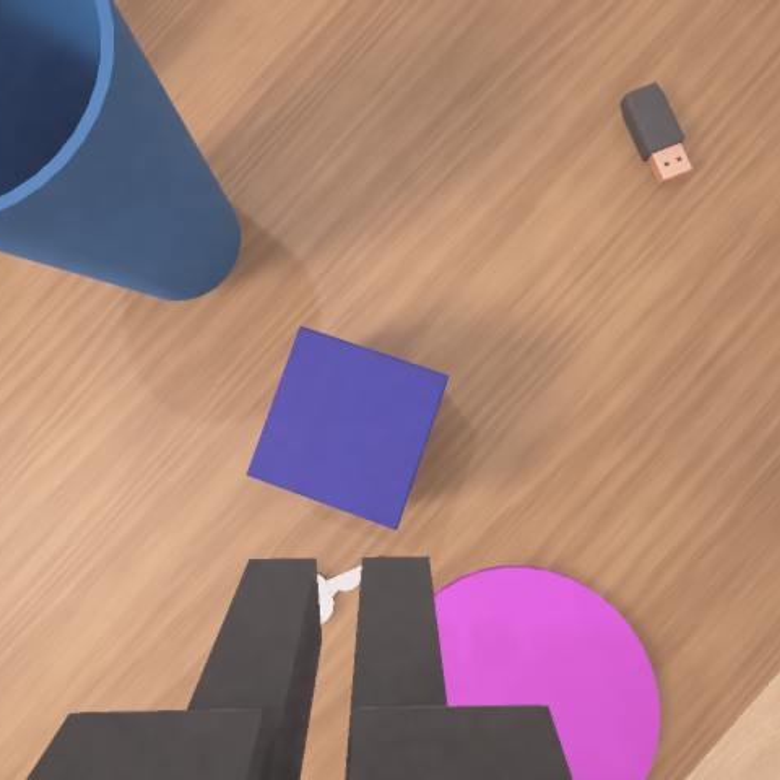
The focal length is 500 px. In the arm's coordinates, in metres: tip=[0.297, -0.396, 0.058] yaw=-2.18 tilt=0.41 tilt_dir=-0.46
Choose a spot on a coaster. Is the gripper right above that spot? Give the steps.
Coaster: pixel (553, 663)
Going straight down, the gripper lands at: (385, 509)
Error right in the image ≈ 0.064 m
Error up in the image ≈ -0.058 m
Image right, in the arm's axes = (cos(yaw), sin(yaw)) = (cos(-2.18), sin(-2.18)) = (-0.572, -0.820)
Image up, in the arm's axes = (-sin(yaw), cos(yaw)) = (0.820, -0.572)
Move = error right · image right + error up · image up = 0.064 · (-0.572, -0.820) + (-0.058) · (0.820, -0.572) = (-0.084, -0.019) m
Target = tip + move = (0.297, -0.396) + (-0.084, -0.019) = (0.213, -0.415) m
Distance to move = √((-0.084)² + (-0.019)²) = 0.086 m
Lined up (within 0.02 m)? 0.086 ≥ 0.02, so no
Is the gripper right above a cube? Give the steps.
Cube: pixel (348, 426)
Going straight down, the gripper lands at: (385, 509)
Error right in the image ≈ -0.007 m
Error up in the image ≈ 0.033 m
Image right, in the arm's axes = (cos(yaw), sin(yaw)) = (cos(-2.18), sin(-2.18)) = (-0.572, -0.820)
Image up, in the arm's axes = (-sin(yaw), cos(yaw)) = (0.820, -0.572)
Move = error right · image right + error up · image up = -0.007 · (-0.572, -0.820) + 0.033 · (0.820, -0.572) = (0.031, -0.013) m
Target = tip + move = (0.297, -0.396) + (0.031, -0.013) = (0.328, -0.409) m
Distance to move = √(0.031² + (-0.013)²) = 0.034 m
Lined up (within 0.02 m)? 0.034 ≥ 0.02, so no
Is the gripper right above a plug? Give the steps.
Plug: pixel (655, 132)
Going straight down, the gripper lands at: (385, 509)
Error right in the image ≈ 0.112 m
Error up in the image ≈ 0.149 m
Image right, in the arm's axes = (cos(yaw), sin(yaw)) = (cos(-2.18), sin(-2.18)) = (-0.572, -0.820)
Image up, in the arm's axes = (-sin(yaw), cos(yaw)) = (0.820, -0.572)
Move = error right · image right + error up · image up = 0.112 · (-0.572, -0.820) + 0.149 · (0.820, -0.572) = (0.058, -0.177) m
Target = tip + move = (0.297, -0.396) + (0.058, -0.177) = (0.355, -0.573) m
Distance to move = √(0.058² + (-0.177)²) = 0.186 m
Lined up (within 0.02 m)? 0.186 ≥ 0.02, so no
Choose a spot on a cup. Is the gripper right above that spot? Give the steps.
Cup: pixel (13, 112)
Going straight down, the gripper lands at: (385, 509)
Error right in the image ≈ -0.112 m
Error up in the image ≈ 0.135 m
Image right, in the arm's axes = (cos(yaw), sin(yaw)) = (cos(-2.18), sin(-2.18)) = (-0.572, -0.820)
Image up, in the arm's axes = (-sin(yaw), cos(yaw)) = (0.820, -0.572)
Move = error right · image right + error up · image up = -0.112 · (-0.572, -0.820) + 0.135 · (0.820, -0.572) = (0.175, 0.015) m
Target = tip + move = (0.297, -0.396) + (0.175, 0.015) = (0.472, -0.381) m
Distance to move = √(0.175² + 0.015²) = 0.176 m
Lined up (within 0.02 m)? 0.176 ≥ 0.02, so no
